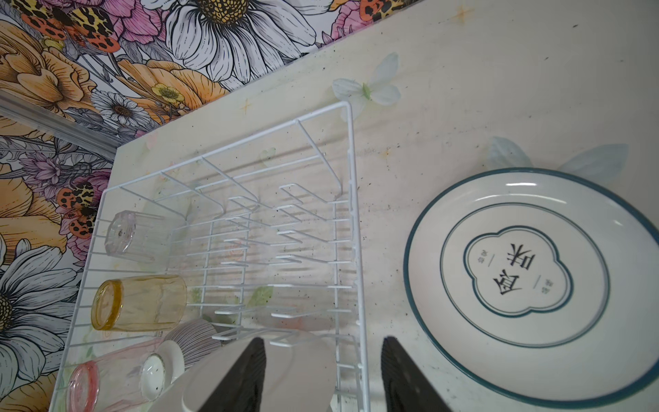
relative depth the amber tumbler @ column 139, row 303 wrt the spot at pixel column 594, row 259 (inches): 5
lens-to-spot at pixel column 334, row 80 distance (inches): 15
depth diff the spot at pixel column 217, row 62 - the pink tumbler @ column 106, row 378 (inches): 7
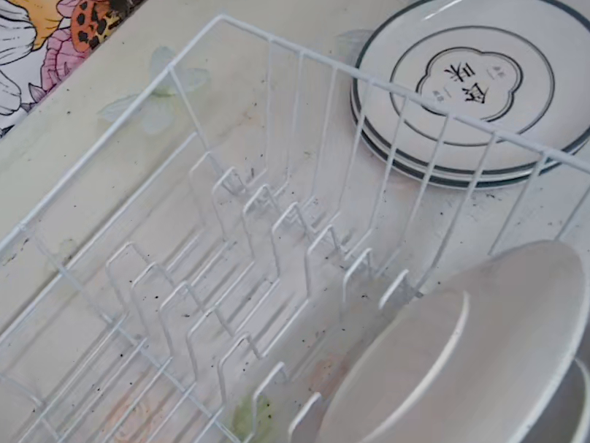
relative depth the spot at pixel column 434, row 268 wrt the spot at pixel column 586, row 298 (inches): 8
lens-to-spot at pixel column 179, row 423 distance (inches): 13
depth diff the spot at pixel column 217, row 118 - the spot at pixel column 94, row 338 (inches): 4
